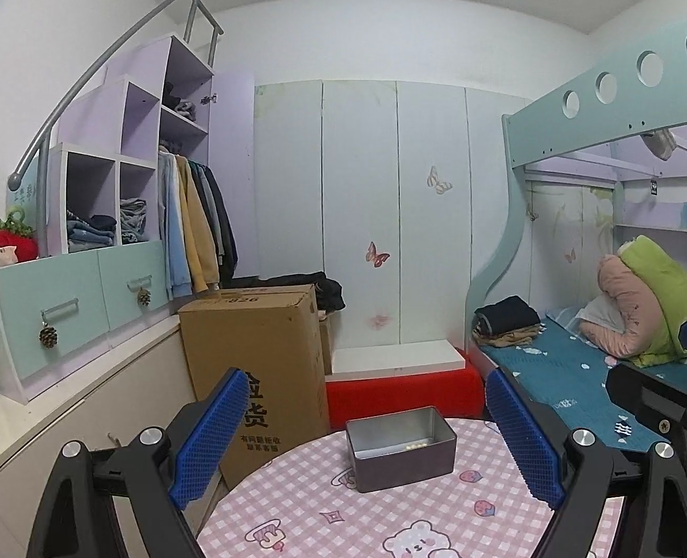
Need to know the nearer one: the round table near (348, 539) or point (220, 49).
round table near (348, 539)

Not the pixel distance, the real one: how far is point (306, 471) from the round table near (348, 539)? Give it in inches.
6

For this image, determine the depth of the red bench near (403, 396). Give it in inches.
56

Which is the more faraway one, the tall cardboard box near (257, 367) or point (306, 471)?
tall cardboard box near (257, 367)

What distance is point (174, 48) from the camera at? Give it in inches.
41

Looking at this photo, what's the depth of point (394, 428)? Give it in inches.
18

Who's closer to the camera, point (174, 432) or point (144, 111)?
point (174, 432)

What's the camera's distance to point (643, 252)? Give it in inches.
42

